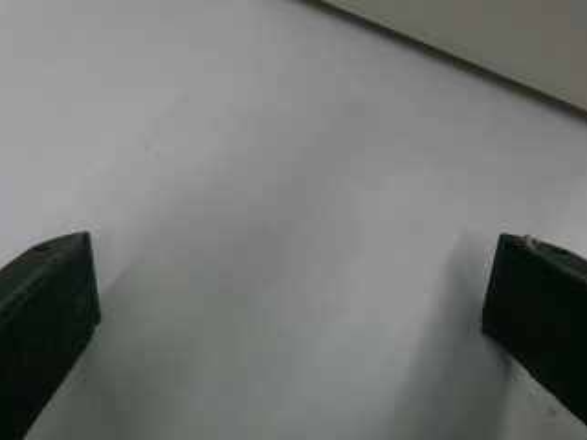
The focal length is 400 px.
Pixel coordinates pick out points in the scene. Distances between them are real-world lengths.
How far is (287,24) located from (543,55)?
86 millimetres

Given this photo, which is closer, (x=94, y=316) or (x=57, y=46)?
(x=94, y=316)

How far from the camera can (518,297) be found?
0.089 meters

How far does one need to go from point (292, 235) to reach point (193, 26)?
9.2 centimetres

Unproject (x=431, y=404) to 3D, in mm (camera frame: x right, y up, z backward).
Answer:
(34, -46, -103)

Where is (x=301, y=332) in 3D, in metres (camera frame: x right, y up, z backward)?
(0.002, -0.030, -0.107)

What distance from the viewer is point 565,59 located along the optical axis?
129 millimetres

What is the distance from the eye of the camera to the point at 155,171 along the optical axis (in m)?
0.122

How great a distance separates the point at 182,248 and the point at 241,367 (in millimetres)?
37

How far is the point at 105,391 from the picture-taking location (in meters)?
0.082

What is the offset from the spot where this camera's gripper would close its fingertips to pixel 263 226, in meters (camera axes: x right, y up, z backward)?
(-0.008, 0.006, -0.004)

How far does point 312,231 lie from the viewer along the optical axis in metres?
0.119

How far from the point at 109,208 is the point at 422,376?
100 millimetres

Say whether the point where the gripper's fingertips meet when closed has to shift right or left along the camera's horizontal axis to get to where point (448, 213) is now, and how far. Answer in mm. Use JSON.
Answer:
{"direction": "right", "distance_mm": 48}

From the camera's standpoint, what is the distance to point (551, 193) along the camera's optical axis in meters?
0.130

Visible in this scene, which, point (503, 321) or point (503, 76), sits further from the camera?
point (503, 76)

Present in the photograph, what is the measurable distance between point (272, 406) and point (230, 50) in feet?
0.392

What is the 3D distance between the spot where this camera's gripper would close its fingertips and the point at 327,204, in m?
0.019

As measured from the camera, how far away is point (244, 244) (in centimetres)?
11.5

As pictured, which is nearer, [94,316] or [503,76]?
[94,316]

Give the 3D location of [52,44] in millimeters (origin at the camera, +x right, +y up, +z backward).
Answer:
(-90, 65, -139)

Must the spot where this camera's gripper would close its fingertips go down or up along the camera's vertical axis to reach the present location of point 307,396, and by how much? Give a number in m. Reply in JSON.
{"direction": "down", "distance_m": 0.037}

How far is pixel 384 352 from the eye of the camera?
0.350ft

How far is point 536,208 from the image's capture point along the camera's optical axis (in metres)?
0.128

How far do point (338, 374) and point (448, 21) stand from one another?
4.56 inches
